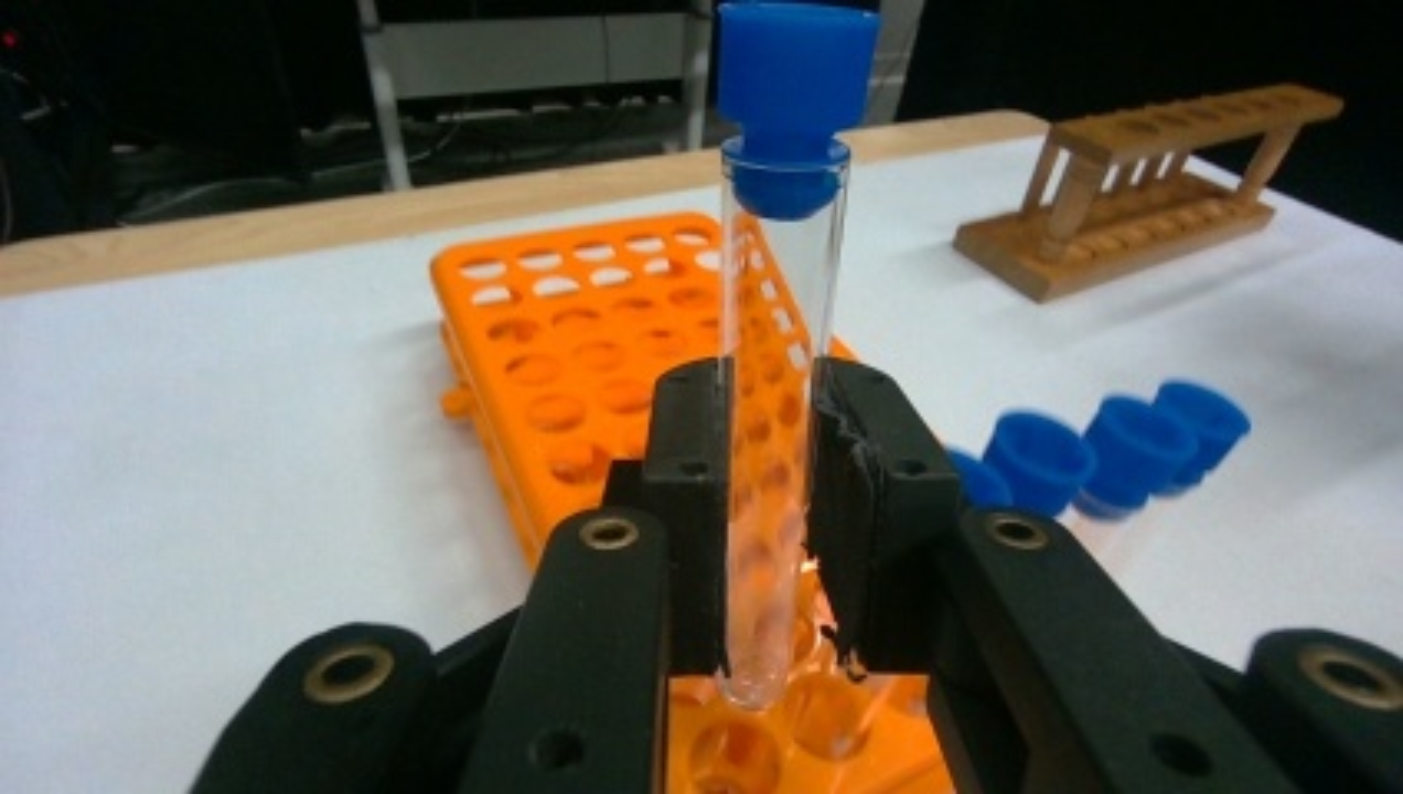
A person stands in front of the camera, facing it. Which of their hands, left or right, is farther from the wooden rack at (1136, 213)?
right
If I'm looking into the lens and want the blue cap at (1040, 454) moved next to the blue-capped tube at (795, 47), do I move it to my left or right?
right
To get the blue-capped tube at (795, 47) sharp after focusing on the blue cap at (1040, 454), would the focus have to move farther out?
no
I want a half-size crop that excludes the wooden rack at (1136, 213). Which half do I discard, right or left?
right
With equal real widths, which would appear narrower in the image: the blue cap at (1040, 454) or the blue-capped tube at (795, 47)?
the blue cap
To make the blue-capped tube at (795, 47)'s bounding box enclose the blue cap at (1040, 454) as well, do you extend it on the right or left side?
right
